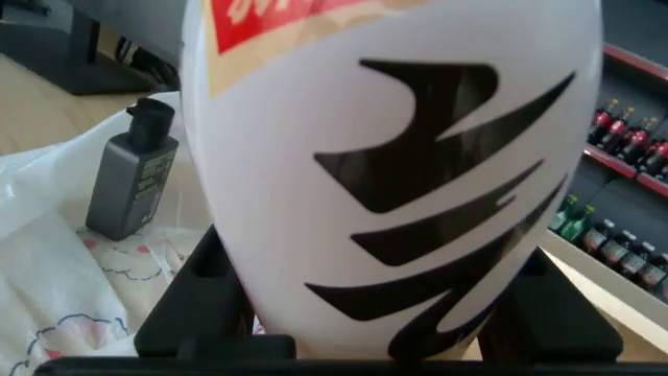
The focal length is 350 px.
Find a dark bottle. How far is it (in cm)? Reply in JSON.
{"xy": [140, 150], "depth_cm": 30.2}
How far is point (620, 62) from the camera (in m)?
1.756
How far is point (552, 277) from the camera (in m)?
0.080
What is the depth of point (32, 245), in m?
0.275
